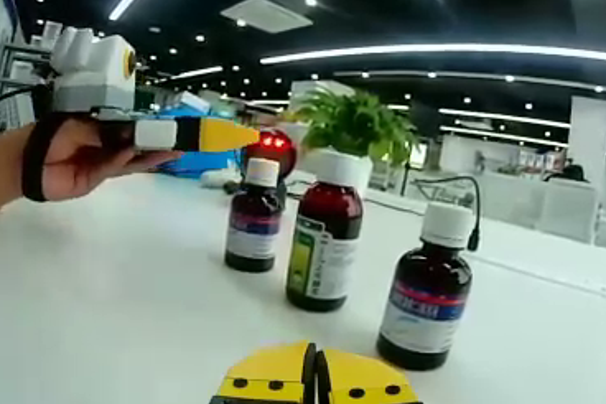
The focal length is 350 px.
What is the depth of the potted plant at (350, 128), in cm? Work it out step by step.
True size ≈ 32.1 cm
Endpoints: (311, 96), (395, 165)
Size in the image = √((395 - 311)² + (165 - 96)²) = 109 px
Depth = focal length × true size / size in the image = 350 × 32.1 / 109 = 103.1 cm
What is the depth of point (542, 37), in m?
3.231
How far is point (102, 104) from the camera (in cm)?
22.3
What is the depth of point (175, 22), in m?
4.842
